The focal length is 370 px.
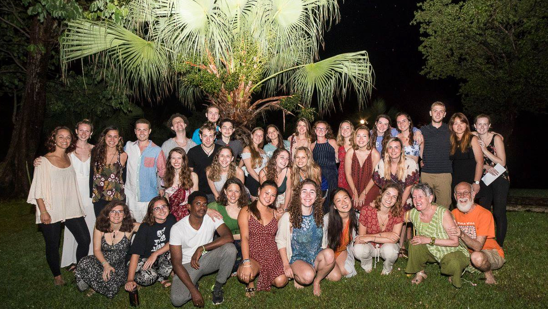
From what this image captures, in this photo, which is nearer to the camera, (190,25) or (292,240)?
(292,240)

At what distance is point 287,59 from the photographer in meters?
7.36

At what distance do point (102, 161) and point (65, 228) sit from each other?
1.08m

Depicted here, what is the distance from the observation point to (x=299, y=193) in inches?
183

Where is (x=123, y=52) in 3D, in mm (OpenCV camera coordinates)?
(-2629, -1791, 6508)

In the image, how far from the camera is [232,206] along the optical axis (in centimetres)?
489

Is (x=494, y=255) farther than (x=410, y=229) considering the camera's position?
No

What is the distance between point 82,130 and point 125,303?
8.13 feet

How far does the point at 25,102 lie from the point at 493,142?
37.8 feet

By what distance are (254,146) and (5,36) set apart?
988 centimetres

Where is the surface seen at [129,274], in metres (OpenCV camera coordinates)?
(-1.65, 1.37, 4.25)

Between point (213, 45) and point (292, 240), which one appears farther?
point (213, 45)

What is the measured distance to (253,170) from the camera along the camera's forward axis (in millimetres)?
5758

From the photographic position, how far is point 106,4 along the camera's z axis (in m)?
6.51

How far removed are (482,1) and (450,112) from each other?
15.4m

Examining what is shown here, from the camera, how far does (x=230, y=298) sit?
4.29 m

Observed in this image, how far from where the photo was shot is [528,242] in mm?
6199

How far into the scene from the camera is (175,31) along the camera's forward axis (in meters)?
6.37

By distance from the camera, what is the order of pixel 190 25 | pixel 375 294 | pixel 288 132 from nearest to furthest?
pixel 375 294 < pixel 190 25 < pixel 288 132

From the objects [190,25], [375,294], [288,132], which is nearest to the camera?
[375,294]

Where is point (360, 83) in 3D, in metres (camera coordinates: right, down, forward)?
(1.65, -1.36, 7.11)

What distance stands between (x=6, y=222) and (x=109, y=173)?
19.1 feet

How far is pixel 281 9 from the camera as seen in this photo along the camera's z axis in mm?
6426
